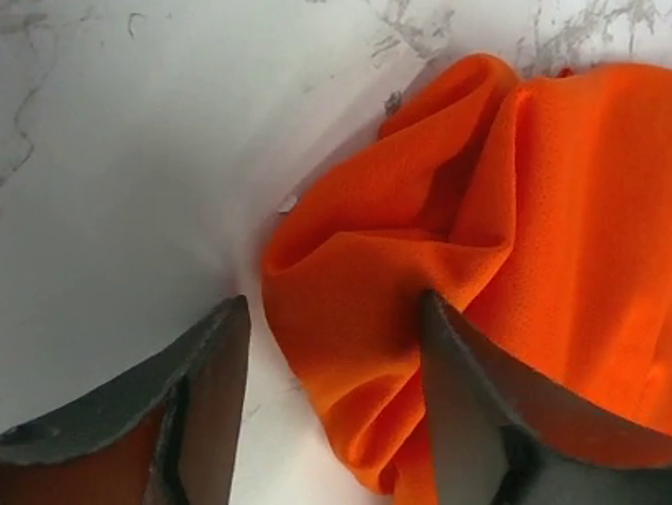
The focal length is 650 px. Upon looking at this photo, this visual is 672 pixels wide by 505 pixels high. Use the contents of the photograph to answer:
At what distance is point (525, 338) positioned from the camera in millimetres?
162

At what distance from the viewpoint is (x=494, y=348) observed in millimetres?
111

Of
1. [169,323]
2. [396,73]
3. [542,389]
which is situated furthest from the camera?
[396,73]

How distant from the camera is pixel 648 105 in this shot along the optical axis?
0.718 feet

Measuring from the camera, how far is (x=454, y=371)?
4.24 inches

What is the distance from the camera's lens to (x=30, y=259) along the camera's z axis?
116mm

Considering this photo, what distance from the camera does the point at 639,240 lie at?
0.641 feet

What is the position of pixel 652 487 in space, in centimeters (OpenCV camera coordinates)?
(2.1, 1.6, 4.3)

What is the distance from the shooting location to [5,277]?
114mm

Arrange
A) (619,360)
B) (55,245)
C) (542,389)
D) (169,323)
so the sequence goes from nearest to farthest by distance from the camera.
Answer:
(542,389) < (55,245) < (169,323) < (619,360)

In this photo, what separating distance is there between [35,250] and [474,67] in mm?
114

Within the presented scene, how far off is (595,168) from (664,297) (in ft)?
0.152

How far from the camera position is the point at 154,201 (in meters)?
0.130

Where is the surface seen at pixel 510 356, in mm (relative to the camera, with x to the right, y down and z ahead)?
(29, 17, 107)

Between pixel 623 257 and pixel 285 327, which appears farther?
pixel 623 257

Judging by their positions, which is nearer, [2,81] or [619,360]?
[2,81]

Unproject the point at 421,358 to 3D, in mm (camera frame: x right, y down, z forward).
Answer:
(20, 25, 154)

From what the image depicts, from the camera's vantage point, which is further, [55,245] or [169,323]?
[169,323]

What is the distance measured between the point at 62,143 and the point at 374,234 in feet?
0.234

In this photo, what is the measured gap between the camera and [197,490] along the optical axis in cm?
9.9

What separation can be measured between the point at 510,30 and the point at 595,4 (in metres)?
0.054
